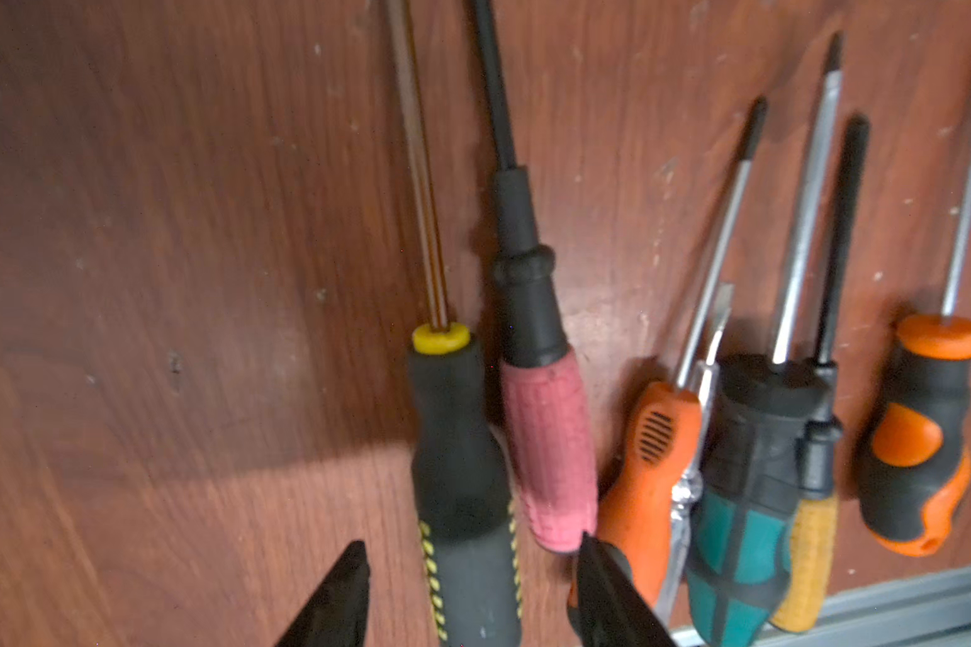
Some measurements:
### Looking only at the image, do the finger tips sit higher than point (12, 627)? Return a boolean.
true

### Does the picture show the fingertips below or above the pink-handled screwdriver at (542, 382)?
below

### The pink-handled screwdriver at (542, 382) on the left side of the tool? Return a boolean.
false

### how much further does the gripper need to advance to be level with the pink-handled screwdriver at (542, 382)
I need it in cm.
2.1 cm

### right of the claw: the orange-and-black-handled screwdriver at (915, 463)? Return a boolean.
true

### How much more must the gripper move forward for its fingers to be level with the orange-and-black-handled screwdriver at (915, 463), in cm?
3.6 cm

